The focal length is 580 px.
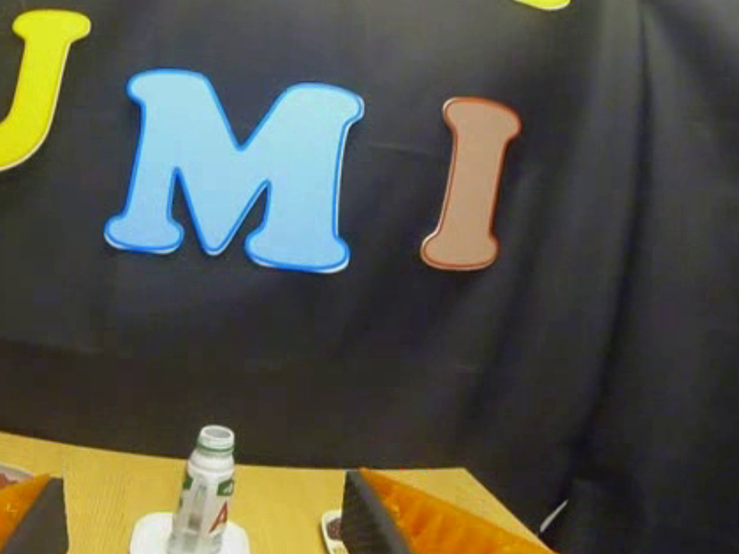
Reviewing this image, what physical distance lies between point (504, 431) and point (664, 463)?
0.295 meters

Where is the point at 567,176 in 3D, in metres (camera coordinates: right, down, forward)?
(0.329, -0.177, 0.890)

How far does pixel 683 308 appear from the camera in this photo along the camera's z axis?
82.4cm

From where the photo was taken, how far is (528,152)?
2.897 feet

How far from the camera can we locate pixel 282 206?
2.563 ft

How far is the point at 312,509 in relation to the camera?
724 mm

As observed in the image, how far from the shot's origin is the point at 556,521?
3.145 ft

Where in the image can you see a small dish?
[333,542]

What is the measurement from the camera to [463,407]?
0.924 m

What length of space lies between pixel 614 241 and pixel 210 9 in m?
0.737

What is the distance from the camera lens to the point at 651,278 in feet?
2.855

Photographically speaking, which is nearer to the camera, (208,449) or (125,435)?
(208,449)

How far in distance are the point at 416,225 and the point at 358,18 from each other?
1.181ft

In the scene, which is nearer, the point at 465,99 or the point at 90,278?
the point at 90,278

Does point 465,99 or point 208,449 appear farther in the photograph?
point 465,99

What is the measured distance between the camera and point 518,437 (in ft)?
3.081

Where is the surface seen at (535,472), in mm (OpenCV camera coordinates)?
(315, 390, 950)

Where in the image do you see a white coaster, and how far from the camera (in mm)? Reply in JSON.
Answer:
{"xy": [153, 547], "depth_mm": 541}

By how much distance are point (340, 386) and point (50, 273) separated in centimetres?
46.1
